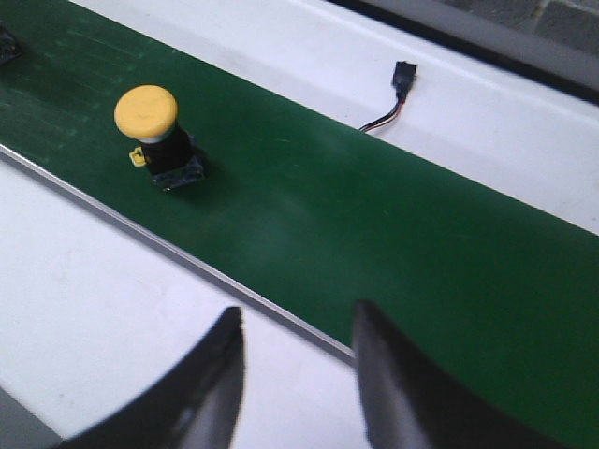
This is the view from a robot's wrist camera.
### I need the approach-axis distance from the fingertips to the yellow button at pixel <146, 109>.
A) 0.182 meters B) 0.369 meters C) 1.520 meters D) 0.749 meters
A) 0.182 meters

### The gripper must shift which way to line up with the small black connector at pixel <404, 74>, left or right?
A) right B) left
A) right

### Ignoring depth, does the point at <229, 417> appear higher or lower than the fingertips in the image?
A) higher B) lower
B) lower

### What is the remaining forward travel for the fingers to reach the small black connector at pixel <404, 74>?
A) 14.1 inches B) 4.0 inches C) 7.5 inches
A) 14.1 inches

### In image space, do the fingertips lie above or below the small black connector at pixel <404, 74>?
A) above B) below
B) below

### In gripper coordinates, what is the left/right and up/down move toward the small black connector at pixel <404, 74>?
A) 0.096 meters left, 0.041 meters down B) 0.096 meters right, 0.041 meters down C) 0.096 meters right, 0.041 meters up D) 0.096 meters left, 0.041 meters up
C) 0.096 meters right, 0.041 meters up

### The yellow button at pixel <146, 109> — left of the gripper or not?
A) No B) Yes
B) Yes

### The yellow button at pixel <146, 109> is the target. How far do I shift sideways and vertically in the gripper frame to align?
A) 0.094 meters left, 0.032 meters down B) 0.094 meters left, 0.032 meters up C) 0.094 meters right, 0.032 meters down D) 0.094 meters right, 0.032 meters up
B) 0.094 meters left, 0.032 meters up

